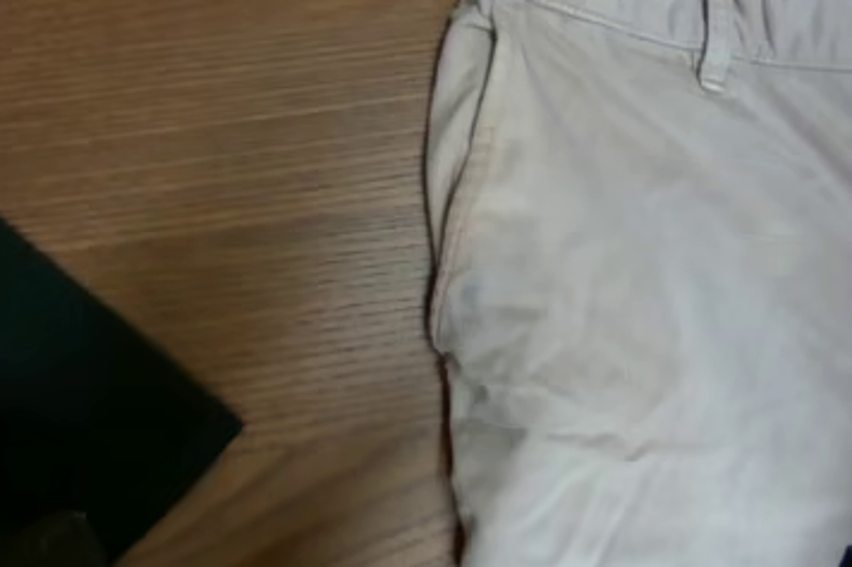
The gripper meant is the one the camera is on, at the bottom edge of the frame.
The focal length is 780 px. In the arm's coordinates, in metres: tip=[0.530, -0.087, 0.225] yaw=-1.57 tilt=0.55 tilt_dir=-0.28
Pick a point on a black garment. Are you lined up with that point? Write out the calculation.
Black garment: pixel (49, 415)
Where the gripper would land: (376, 403)
Error right in the picture ≈ -0.125 m
Error up in the picture ≈ -0.004 m
Picture right, in the arm's axes = (cos(yaw), sin(yaw)) = (cos(-1.57), sin(-1.57)) = (0.001, -1.000)
Picture up, in the arm's axes = (-sin(yaw), cos(yaw)) = (1.000, 0.001)
Move = error right × picture right + error up × picture up = -0.125 × (0.001, -1.000) + (-0.004) × (1.000, 0.001) = (-0.004, 0.125) m
Target = tip + move = (0.530, -0.087) + (-0.004, 0.125) = (0.526, 0.038) m
Length of the move = √((-0.004)² + 0.125²) = 0.125 m
Lined up (within 0.02 m)? 0.125 ≥ 0.02, so no
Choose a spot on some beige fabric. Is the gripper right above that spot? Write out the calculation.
Beige fabric: pixel (767, 194)
Where the gripper would land: (376, 403)
Error right in the picture ≈ 0.176 m
Error up in the picture ≈ 0.094 m
Picture right, in the arm's axes = (cos(yaw), sin(yaw)) = (cos(-1.57), sin(-1.57)) = (0.001, -1.000)
Picture up, in the arm's axes = (-sin(yaw), cos(yaw)) = (1.000, 0.001)
Move = error right × picture right + error up × picture up = 0.176 × (0.001, -1.000) + 0.094 × (1.000, 0.001) = (0.094, -0.176) m
Target = tip + move = (0.530, -0.087) + (0.094, -0.176) = (0.624, -0.263) m
Length of the move = √(0.094² + (-0.176)²) = 0.200 m
Lined up (within 0.02 m)? 0.200 ≥ 0.02, so no
